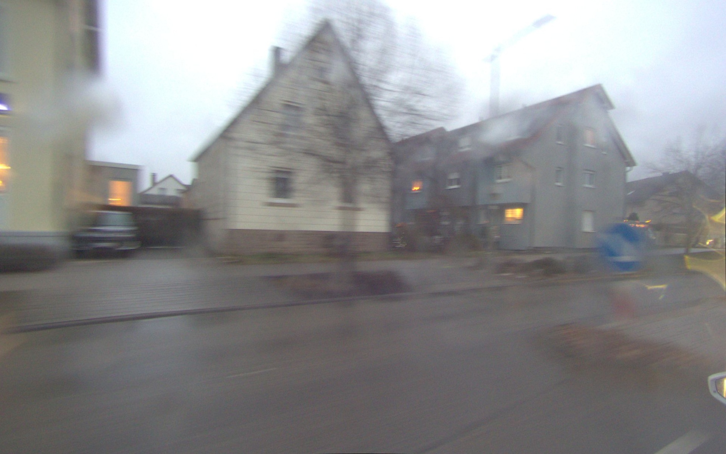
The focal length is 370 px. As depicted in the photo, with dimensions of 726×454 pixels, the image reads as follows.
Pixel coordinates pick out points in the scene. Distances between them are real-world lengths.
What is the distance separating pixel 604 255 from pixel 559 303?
3.46m

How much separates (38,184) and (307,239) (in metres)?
9.12

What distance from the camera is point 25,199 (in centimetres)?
1126

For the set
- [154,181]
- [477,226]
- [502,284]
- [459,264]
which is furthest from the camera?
[154,181]

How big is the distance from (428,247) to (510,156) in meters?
9.88

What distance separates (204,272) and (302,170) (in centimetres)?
717

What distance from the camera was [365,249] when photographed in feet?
59.0

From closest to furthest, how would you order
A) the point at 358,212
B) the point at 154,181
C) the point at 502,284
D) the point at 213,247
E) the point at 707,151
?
1. the point at 502,284
2. the point at 213,247
3. the point at 358,212
4. the point at 707,151
5. the point at 154,181

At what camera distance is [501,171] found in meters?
24.4

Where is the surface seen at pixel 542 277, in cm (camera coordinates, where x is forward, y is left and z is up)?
(1192, -565, -148)

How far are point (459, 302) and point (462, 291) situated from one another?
155cm

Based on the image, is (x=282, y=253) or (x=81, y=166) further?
(x=81, y=166)

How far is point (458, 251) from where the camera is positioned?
19165 millimetres

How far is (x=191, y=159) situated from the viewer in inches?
846

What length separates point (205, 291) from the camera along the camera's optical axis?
8041 millimetres

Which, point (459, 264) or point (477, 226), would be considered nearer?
point (459, 264)

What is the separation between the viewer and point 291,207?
15.9 meters

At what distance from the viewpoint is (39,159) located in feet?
37.4

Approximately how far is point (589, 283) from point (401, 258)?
10.5 m

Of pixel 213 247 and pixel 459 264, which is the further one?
pixel 213 247

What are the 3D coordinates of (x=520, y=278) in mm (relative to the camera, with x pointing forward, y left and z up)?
(11682, -4838, -1475)

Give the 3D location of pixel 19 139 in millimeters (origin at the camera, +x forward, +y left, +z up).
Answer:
(11145, 10372, 2599)

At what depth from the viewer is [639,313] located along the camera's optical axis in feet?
21.7
